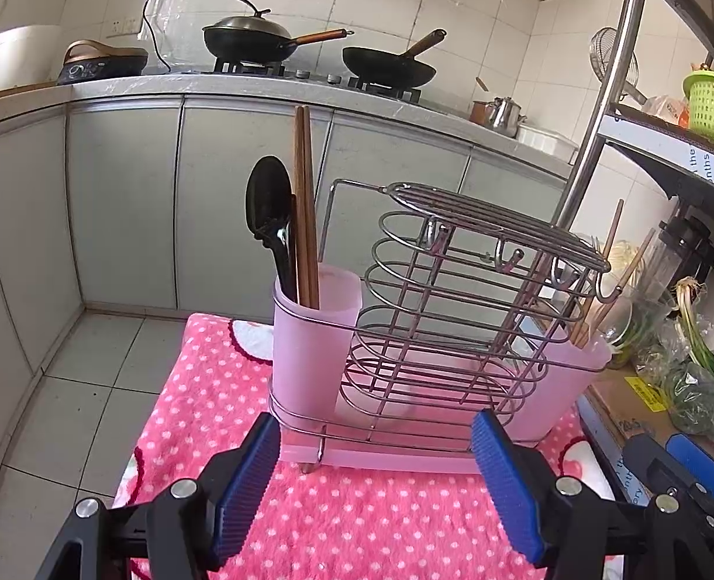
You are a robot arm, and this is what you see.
depth to pixel x=255, y=203 (cm) = 20.1
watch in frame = N
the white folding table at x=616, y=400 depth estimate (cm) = Not in this picture
pixel of the glossy black plastic spoon = x=268, y=209
pixel of the pink dotted towel = x=358, y=542
fluffy pink polka-dot cloth (x, y) = x=382, y=566
